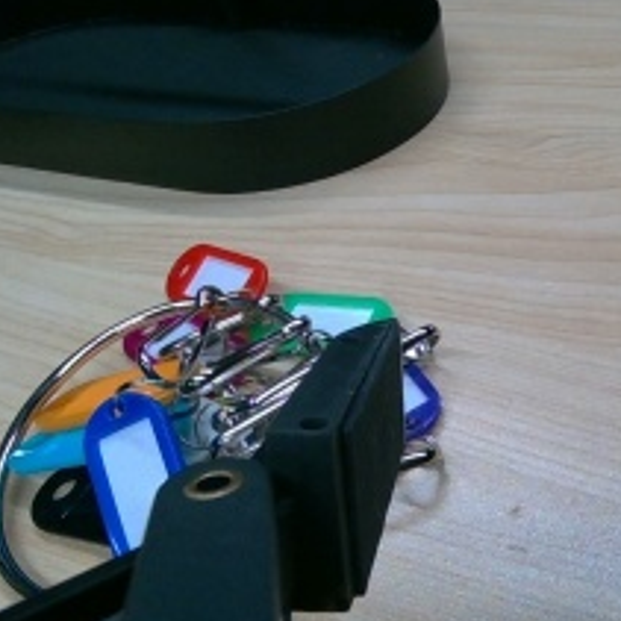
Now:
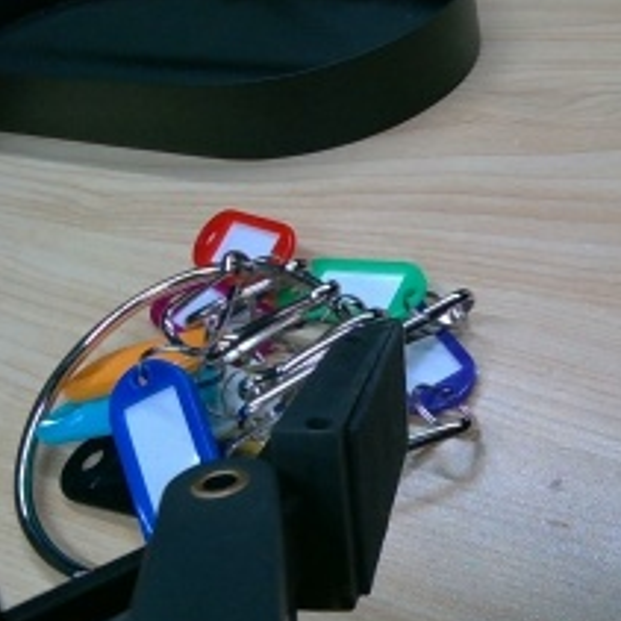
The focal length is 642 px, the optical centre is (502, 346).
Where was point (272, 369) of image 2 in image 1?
[244, 401]
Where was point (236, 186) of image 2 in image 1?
[210, 220]
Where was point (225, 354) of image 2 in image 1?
[199, 387]
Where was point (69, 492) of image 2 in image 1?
[39, 522]
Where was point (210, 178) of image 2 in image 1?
[184, 211]
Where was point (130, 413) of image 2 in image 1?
[105, 443]
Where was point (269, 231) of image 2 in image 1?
[242, 265]
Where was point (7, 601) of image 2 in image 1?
out of view
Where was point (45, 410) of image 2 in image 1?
[17, 440]
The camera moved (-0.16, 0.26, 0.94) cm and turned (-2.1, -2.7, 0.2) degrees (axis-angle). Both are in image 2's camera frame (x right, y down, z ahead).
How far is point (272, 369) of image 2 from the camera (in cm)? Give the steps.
Match in image 1: (244, 401)
Lens distortion: small
With the camera's turn undone = (244, 401) rotated by (2.1, 2.7, -0.2) degrees = (279, 377)
Shift in y = 377 − 369 = 8 px, too small to triangulate
Depth by eye ≈ 14.7 cm
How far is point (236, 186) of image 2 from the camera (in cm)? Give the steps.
Match in image 1: (210, 220)
Lens distortion: small
With the camera's turn undone = (210, 220) rotated by (2.1, 2.7, -0.2) degrees = (243, 199)
Shift in y = 199 − 186 = 13 px
Pixels from centre = 199 − 346 = -147 px
Depth = (focal length × move down − pixels from centre × move ahead) / shift = (642 × 0.26 − (-147) × 0.94) / 13 = (166.92 − (-138.18)) / 13 = 305.1 / 13 = 23.5 cm
